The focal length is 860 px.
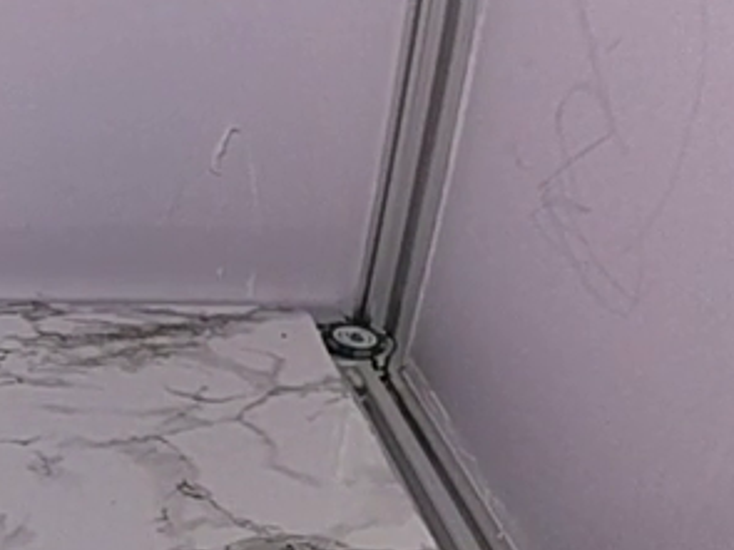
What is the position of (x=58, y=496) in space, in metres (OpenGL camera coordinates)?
(-0.118, -0.086, -0.309)

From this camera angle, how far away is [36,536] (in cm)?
28.5

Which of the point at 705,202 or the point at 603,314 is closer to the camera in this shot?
the point at 705,202

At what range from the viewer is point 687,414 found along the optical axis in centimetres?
30.3

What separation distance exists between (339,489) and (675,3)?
0.786 ft

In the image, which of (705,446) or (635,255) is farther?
(635,255)

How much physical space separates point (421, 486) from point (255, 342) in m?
0.129

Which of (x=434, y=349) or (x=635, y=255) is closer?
(x=635, y=255)

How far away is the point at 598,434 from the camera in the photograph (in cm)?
35.5

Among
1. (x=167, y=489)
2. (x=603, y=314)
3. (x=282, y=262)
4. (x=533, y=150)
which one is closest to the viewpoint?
(x=167, y=489)

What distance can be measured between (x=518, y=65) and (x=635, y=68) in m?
0.099

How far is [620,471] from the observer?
0.338 m

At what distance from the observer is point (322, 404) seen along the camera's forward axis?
409 millimetres

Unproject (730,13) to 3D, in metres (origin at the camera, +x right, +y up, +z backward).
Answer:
(0.133, 0.094, -0.285)

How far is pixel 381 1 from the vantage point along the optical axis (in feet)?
1.576

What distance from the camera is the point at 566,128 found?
39.0 cm

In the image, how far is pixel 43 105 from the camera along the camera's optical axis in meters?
0.443

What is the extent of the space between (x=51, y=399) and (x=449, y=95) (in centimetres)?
27.4

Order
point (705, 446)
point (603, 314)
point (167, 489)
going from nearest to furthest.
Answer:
point (705, 446) → point (167, 489) → point (603, 314)

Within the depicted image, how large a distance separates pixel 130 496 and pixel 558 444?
192 millimetres

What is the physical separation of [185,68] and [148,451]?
0.221m

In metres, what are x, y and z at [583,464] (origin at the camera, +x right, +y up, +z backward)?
(0.096, -0.081, -0.362)

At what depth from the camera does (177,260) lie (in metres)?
0.505
